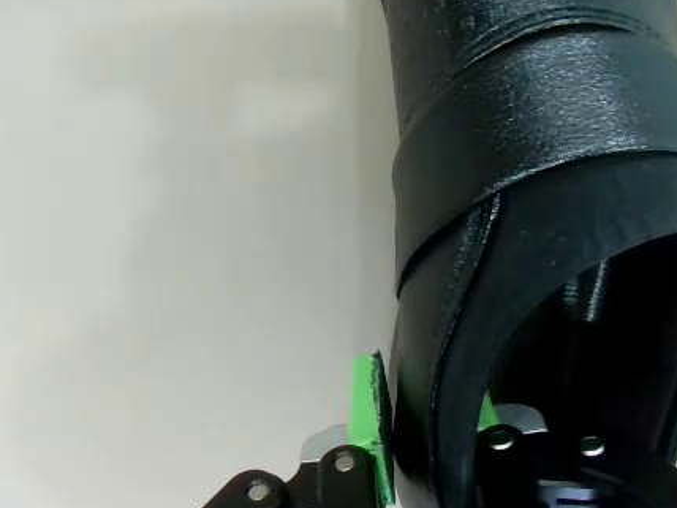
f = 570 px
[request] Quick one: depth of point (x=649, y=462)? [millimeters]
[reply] 93 millimeters
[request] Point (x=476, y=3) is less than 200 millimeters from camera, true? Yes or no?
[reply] yes
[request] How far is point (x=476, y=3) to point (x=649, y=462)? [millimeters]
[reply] 91 millimeters
